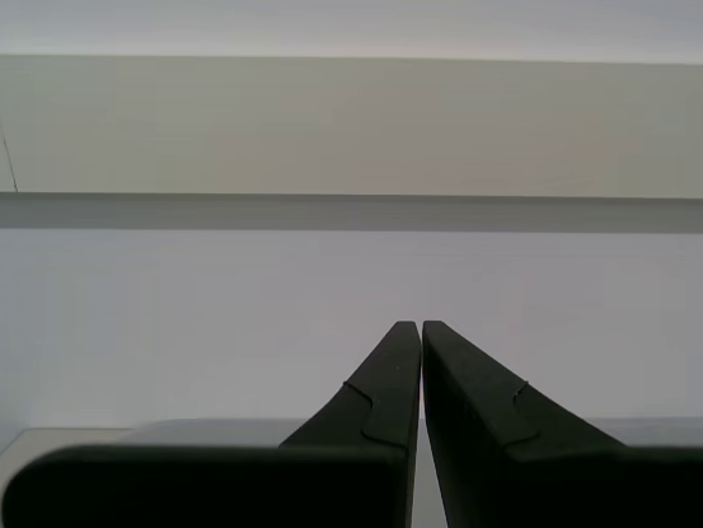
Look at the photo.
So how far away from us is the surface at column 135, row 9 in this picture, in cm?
43.4 cm

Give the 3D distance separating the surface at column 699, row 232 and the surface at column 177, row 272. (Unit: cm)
56.4 cm

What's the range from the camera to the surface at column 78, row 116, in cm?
42.1 cm

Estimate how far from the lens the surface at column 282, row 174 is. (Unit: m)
0.441 m

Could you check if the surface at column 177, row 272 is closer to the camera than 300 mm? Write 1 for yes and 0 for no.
0

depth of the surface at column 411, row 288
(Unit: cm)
54.5 cm

